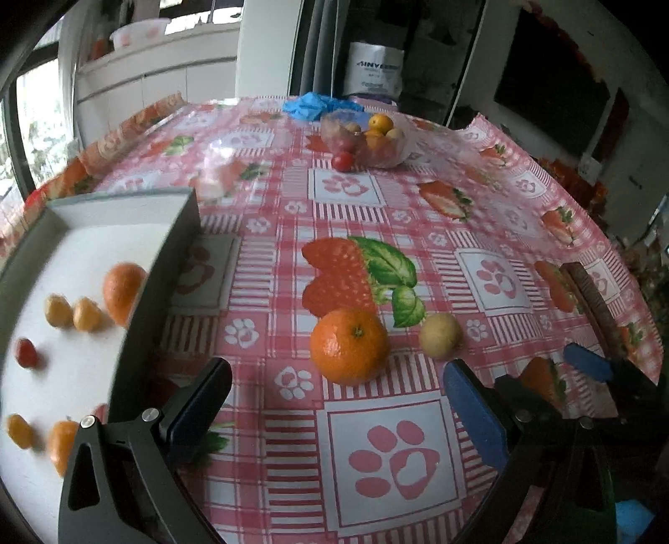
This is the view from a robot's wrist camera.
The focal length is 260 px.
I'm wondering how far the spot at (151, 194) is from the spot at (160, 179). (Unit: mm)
99
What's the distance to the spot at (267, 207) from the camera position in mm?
211
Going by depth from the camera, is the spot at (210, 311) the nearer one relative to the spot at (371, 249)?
yes
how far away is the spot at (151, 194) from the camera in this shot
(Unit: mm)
156
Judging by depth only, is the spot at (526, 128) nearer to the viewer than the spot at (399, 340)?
no
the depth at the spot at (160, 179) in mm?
224
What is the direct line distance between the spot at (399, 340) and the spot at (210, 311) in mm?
116
